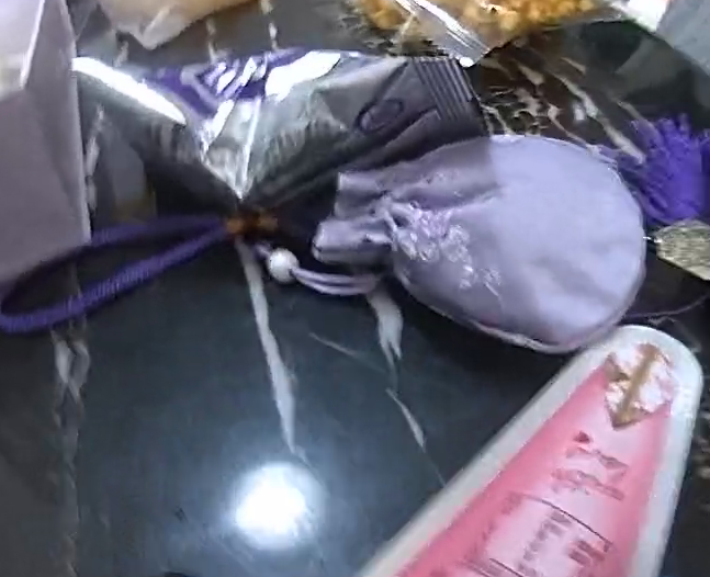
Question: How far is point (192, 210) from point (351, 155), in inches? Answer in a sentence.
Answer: The straight-line distance between point (192, 210) and point (351, 155) is 2.7 in.

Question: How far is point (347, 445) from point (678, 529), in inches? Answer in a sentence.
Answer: The straight-line distance between point (347, 445) and point (678, 529) is 2.9 in.

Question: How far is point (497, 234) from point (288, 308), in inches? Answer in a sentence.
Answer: The straight-line distance between point (497, 234) and point (288, 308) is 2.4 in.

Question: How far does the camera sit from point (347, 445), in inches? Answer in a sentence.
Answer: Point (347, 445) has a depth from the camera of 5.7 in.

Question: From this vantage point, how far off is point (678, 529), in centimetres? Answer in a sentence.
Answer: The z-distance from the camera to point (678, 529) is 12.0 cm.

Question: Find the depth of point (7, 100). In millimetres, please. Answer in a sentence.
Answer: In this image, the depth of point (7, 100) is roughly 170 mm.

